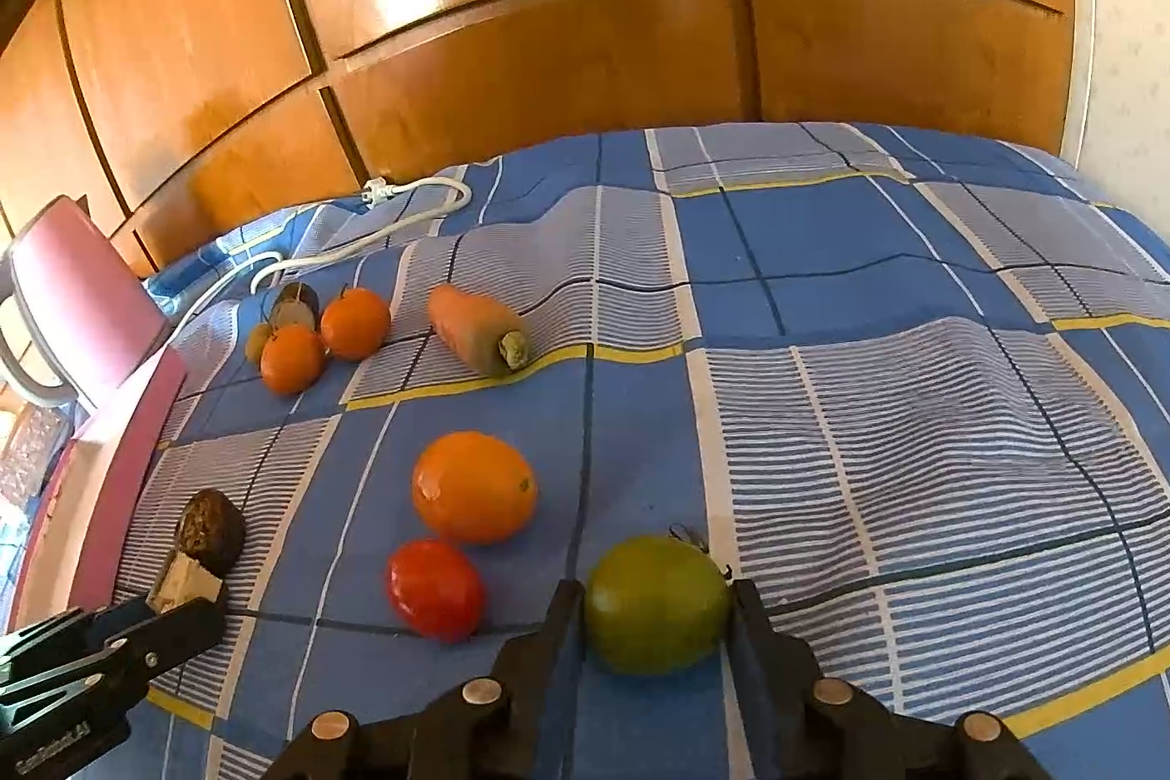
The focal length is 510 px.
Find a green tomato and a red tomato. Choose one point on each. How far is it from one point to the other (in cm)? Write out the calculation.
Green tomato: at (658, 598), depth ≈ 10.2 cm
Red tomato: at (437, 591), depth ≈ 12.1 cm
Gap across the image ≈ 5.7 cm
Depth gap = 12.1 - 10.2 = 1.9 cm
Total distance = √(gap across the image² + depth gap²) = √(5.7² + 1.9²) = 6.0 cm
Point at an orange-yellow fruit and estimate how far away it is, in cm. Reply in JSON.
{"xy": [354, 325], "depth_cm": 22.1}
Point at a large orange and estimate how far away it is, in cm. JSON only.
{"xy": [473, 490], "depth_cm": 13.5}
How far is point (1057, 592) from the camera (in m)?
0.105
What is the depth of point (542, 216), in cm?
29.0
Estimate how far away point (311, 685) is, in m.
0.122
